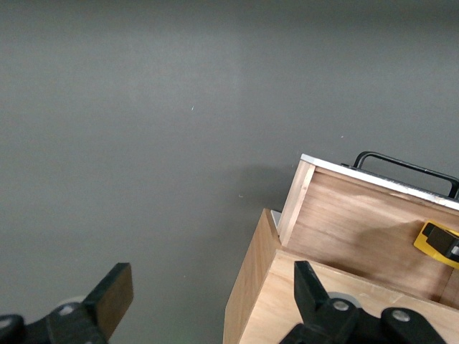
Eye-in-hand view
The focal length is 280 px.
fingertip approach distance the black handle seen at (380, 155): 10 in.
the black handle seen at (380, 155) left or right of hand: Right.
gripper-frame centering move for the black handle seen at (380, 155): Right: 9 in and up: 3 in.
